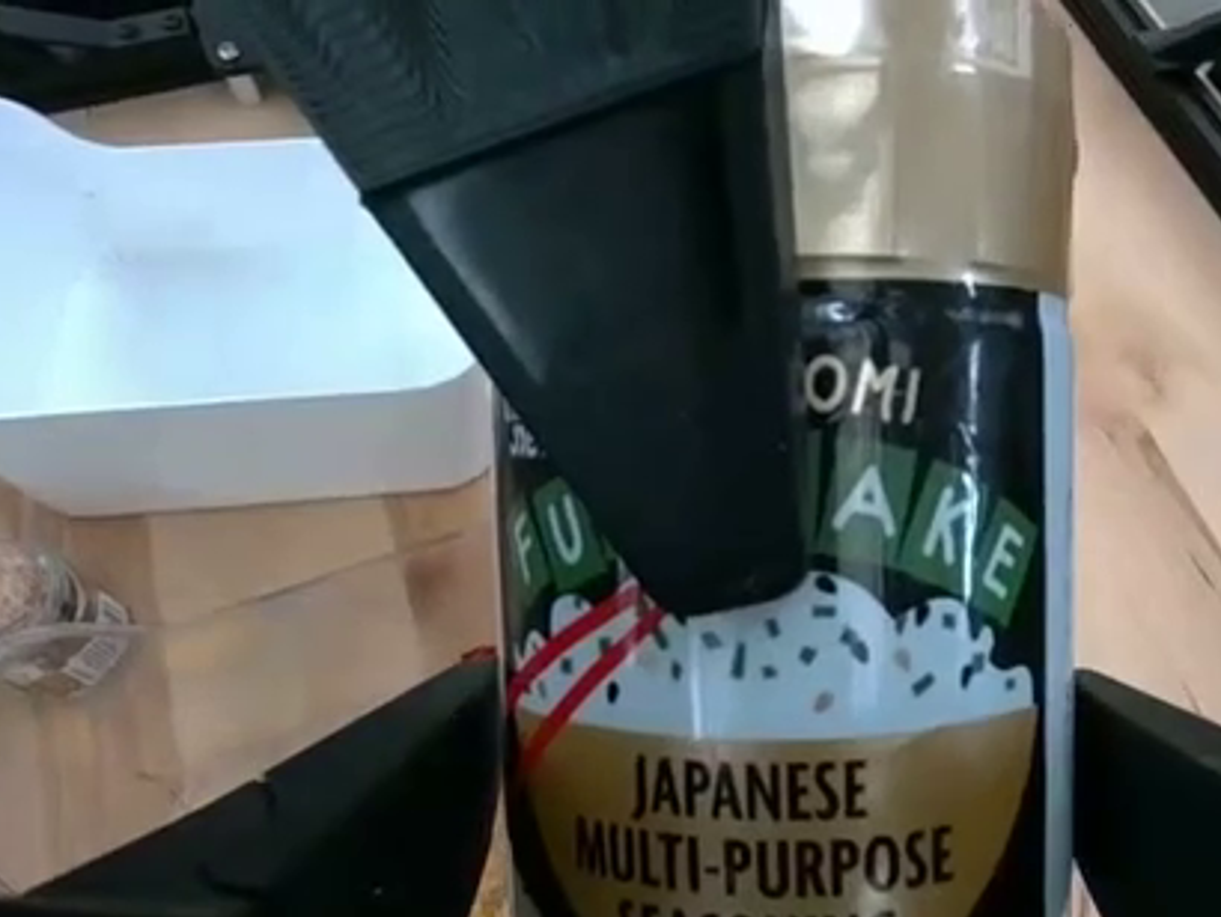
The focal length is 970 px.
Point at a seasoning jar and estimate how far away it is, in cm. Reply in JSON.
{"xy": [13, 590], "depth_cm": 29.6}
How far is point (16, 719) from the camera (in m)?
0.336
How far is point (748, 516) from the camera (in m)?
0.072
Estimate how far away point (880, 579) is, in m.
0.076
